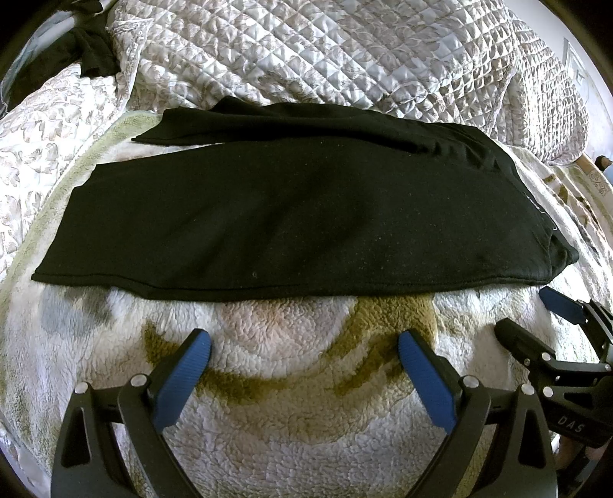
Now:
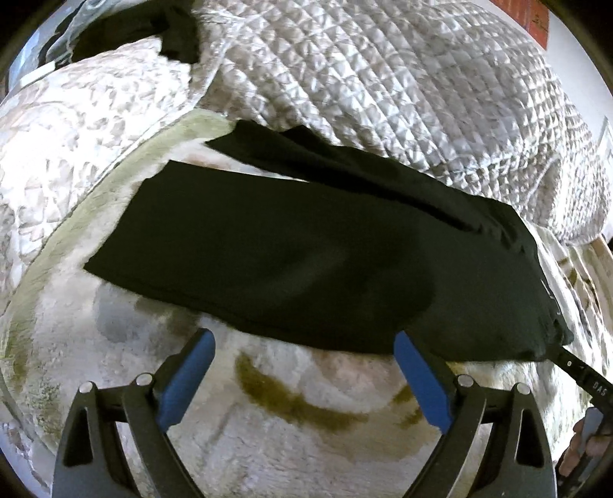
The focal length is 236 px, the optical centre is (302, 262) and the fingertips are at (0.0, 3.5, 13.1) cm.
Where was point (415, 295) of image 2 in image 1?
[349, 223]
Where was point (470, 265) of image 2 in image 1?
[425, 184]
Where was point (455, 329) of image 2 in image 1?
[408, 253]
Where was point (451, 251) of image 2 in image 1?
[395, 172]
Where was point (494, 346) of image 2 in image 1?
[471, 270]
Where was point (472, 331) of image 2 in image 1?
[435, 253]
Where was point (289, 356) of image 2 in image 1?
[190, 317]
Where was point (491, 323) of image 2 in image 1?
[464, 243]
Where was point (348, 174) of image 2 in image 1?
[271, 123]
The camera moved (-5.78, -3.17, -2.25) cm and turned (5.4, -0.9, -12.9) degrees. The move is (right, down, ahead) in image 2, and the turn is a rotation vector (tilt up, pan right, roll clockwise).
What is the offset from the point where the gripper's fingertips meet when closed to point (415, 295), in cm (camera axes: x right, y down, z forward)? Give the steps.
In image 1: (349, 223)
Lens distortion: too large to triangulate
Depth ≈ 17.1 cm
Right of the camera ≈ 9.0 cm
Down from the camera ≈ 2.6 cm
Offset = (right, down, depth) - fingertips = (9.0, 2.6, 17.1) - (0.0, 3.5, 13.1) = (9.0, -0.9, 4.0) cm
Would closing now pinch that exact spot? no
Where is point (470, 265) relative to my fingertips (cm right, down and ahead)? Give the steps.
In image 1: (425, 184)
Lens distortion: too large to triangulate
Depth ≈ 21.8 cm
Right of the camera ≈ 19.0 cm
Down from the camera ≈ 0.3 cm
Offset = (right, down, depth) - fingertips = (19.0, 0.3, 21.8) - (0.0, 3.5, 13.1) = (19.0, -3.2, 8.7) cm
Would closing now pinch that exact spot? no
